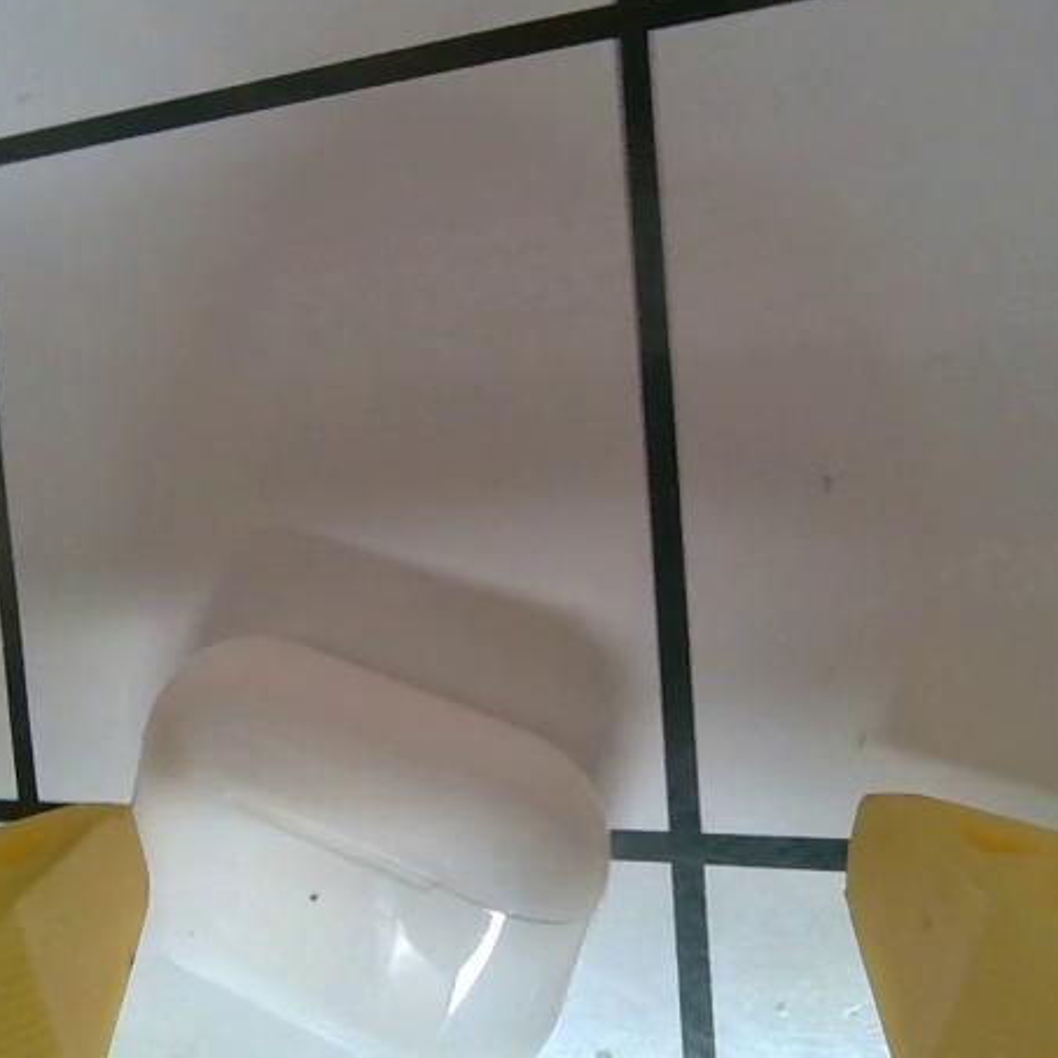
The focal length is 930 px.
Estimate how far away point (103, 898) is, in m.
0.086
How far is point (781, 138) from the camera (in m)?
0.105
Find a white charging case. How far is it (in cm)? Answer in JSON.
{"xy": [377, 860], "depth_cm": 10.5}
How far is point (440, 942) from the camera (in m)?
0.102
